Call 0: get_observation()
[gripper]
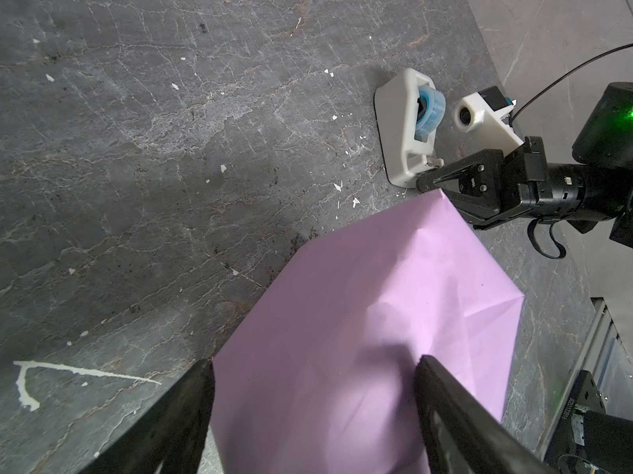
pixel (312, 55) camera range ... 11.1 inches
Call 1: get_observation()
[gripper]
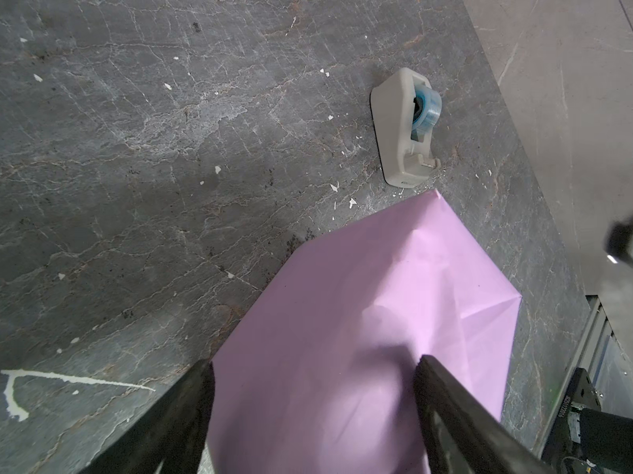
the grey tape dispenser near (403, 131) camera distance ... 11.2 inches
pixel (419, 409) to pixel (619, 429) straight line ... 18.5 inches
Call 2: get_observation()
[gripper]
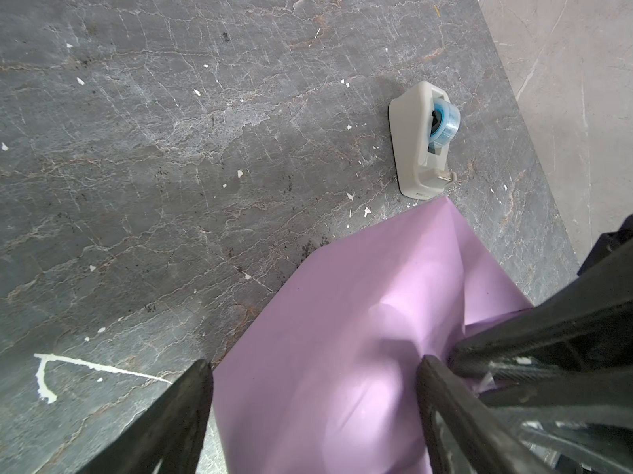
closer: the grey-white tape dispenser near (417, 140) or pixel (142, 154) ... Pixel (142, 154)
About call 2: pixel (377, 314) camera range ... 3.8 inches
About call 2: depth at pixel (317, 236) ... 9.5 inches
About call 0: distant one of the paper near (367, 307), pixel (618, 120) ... Pixel (618, 120)
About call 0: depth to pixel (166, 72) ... 7.9 inches
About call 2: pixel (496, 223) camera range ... 15.9 inches
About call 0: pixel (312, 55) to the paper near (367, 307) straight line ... 11.1 inches
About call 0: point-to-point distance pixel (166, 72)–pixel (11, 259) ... 5.9 inches
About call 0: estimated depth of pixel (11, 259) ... 5.6 inches
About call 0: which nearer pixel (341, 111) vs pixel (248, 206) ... Pixel (248, 206)
